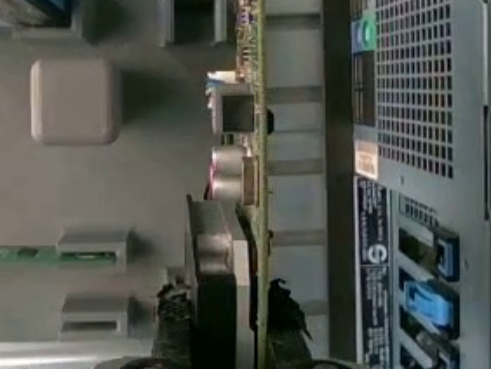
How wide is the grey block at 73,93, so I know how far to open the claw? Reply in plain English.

About 3.0 cm.

